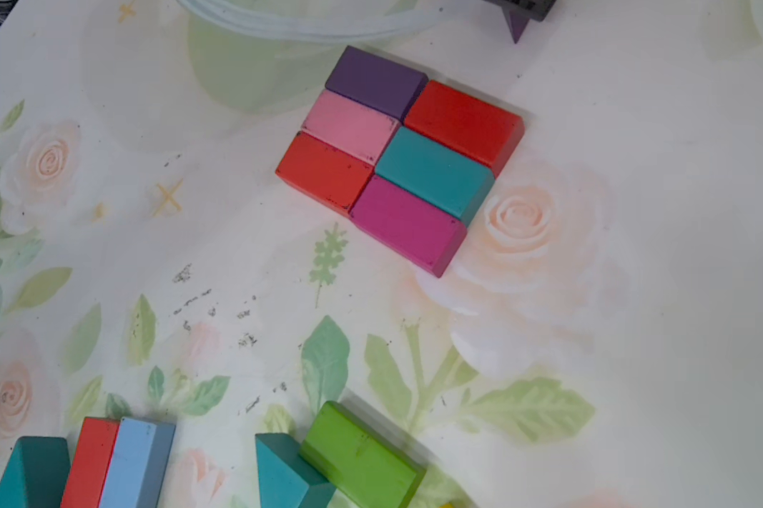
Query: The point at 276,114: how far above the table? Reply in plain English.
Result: Relative to the table, the height of the point at 276,114 is 0.000 m.
